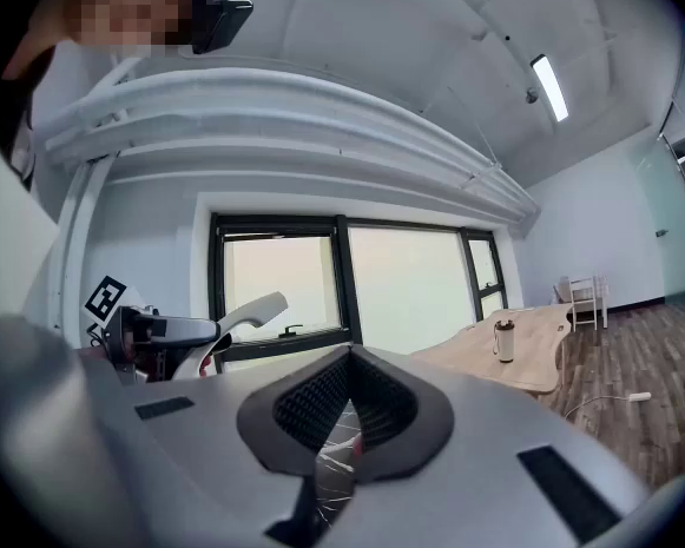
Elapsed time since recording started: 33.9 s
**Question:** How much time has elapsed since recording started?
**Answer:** 33.9 seconds

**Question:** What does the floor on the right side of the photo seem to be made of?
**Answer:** Wood or wood-look planks

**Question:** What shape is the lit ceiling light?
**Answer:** It is a long, narrow rectangle.

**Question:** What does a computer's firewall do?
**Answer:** It monitors network traffic and blocks connections that are not allowed.

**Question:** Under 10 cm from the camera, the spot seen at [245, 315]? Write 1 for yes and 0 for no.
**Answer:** 0

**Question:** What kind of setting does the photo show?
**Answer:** It shows an indoor room with white walls and exposed pipes near the ceiling.

